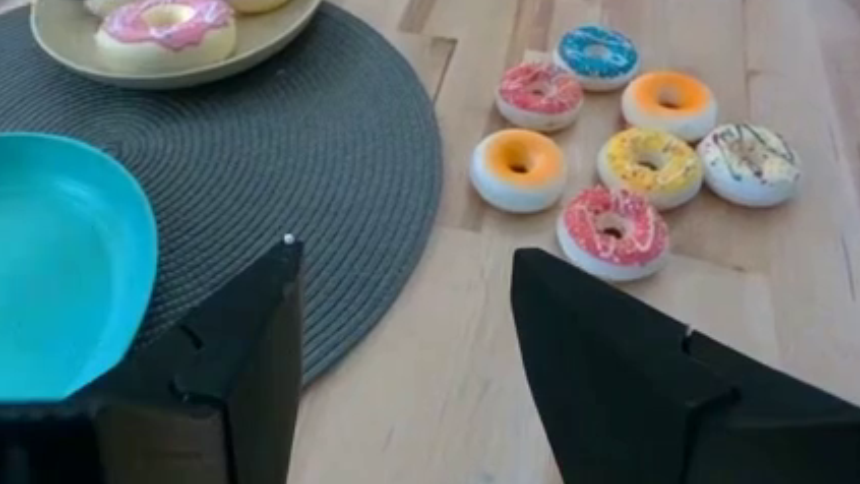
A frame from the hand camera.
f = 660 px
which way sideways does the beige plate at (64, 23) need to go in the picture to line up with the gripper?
Right.
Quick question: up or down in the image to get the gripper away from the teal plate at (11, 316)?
Up.
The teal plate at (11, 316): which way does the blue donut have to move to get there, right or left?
Left.
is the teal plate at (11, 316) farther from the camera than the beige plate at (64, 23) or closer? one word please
Closer.
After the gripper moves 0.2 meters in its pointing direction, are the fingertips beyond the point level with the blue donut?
Nope.
